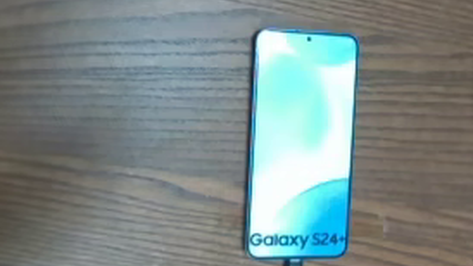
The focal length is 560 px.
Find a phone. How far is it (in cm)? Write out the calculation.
Pixel: (306, 61)
Edge pixels: (296, 258), (307, 32)
Apparent span = sqrt((307 - 296)^2 + (258 - 32)^2) = 226 px
Real span ≈ 15.6 cm
Distance from the camera = focal length * real span / apparent span = 560 * 15.6 / 226 = 38.7 cm
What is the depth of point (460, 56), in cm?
41.6
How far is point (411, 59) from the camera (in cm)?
40.9
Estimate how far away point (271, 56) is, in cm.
37.9
